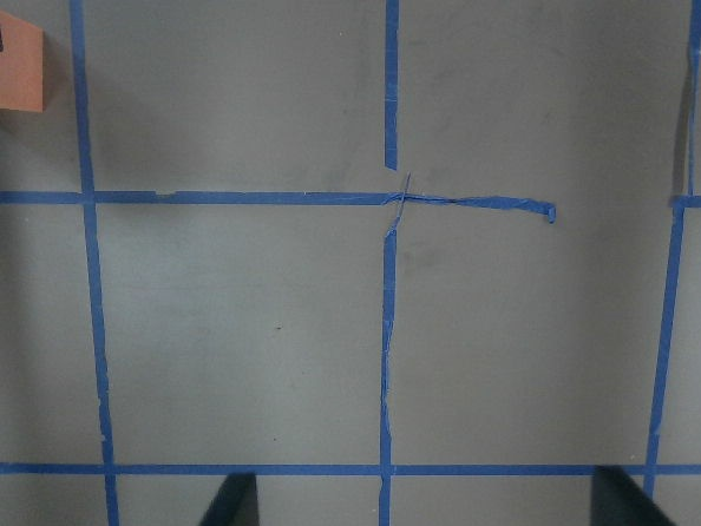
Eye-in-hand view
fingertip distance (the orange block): 437 mm.
